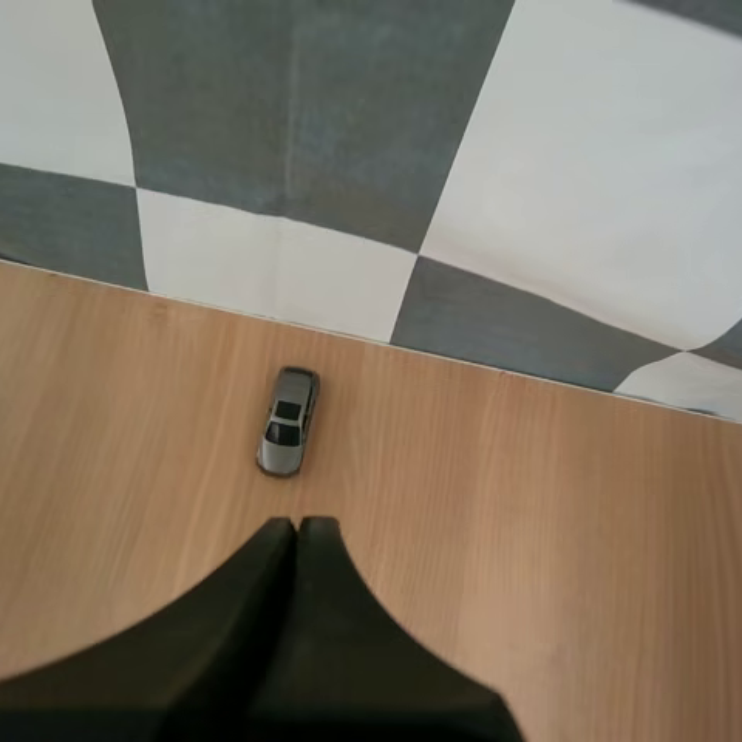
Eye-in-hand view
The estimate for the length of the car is six centimetres.
